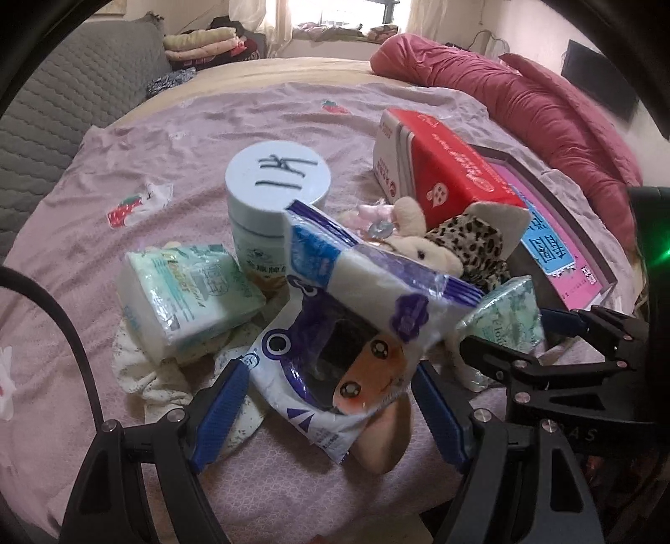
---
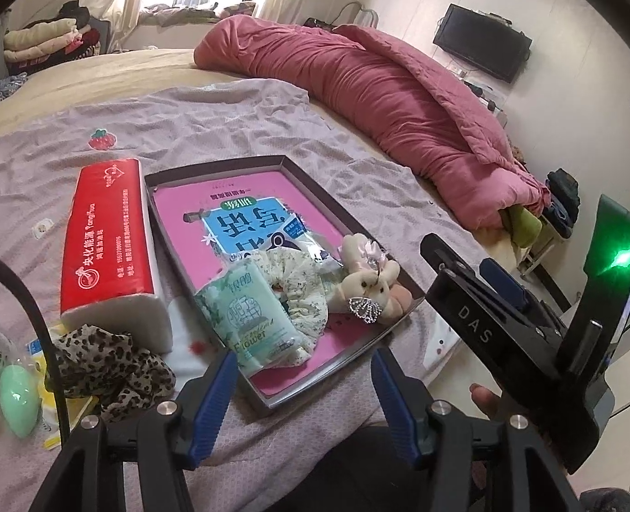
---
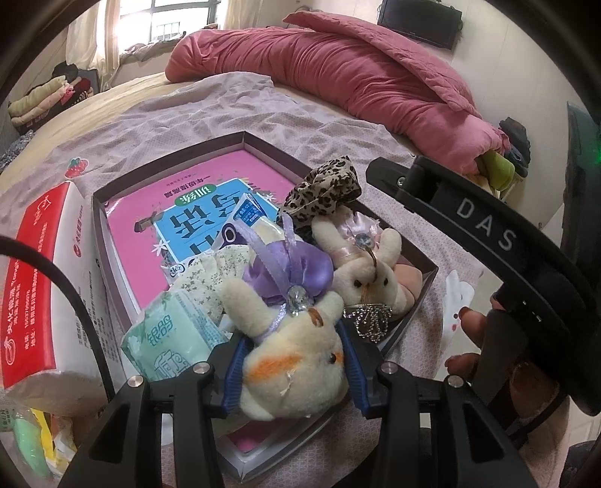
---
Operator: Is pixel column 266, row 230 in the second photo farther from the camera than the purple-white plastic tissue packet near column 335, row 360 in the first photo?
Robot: yes
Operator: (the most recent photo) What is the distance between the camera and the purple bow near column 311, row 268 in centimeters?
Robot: 11.4 cm
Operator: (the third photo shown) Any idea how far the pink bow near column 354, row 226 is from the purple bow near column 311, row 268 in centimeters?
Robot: 6.9 cm
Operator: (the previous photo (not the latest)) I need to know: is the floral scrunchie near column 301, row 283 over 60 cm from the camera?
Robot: no
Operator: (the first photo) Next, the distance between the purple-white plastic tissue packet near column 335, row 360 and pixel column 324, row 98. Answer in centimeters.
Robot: 55.3 cm
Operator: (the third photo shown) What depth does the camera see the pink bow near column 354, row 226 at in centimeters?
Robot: 16.5 cm
